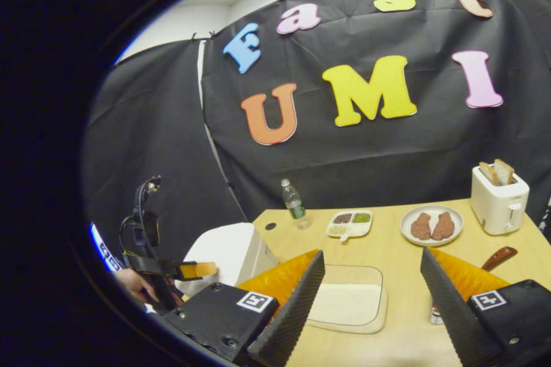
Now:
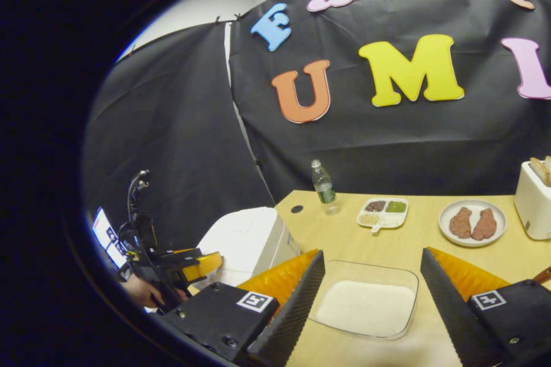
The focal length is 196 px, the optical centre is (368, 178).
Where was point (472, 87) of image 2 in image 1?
[424, 102]
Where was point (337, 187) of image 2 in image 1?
[306, 204]
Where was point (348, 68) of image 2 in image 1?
[312, 91]
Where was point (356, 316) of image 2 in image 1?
[336, 313]
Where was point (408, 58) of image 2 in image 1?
[367, 79]
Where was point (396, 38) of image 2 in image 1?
[356, 61]
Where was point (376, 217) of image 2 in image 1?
[343, 228]
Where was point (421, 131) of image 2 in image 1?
[379, 147]
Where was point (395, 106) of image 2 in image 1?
[356, 125]
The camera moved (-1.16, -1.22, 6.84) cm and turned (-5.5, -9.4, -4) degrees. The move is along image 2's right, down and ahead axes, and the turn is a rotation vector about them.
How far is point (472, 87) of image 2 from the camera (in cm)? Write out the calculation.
Match in image 1: (424, 102)
Lens distortion: too large to triangulate
Depth ≈ 57.4 cm
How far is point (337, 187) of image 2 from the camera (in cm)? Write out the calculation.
Match in image 1: (306, 204)
Lens distortion: small
With the camera's turn undone = (306, 204) rotated by (5.5, 9.4, 4) degrees = (339, 181)
Parallax in y = 181 - 187 = -6 px, too small to triangulate
Depth ≈ 93.5 cm
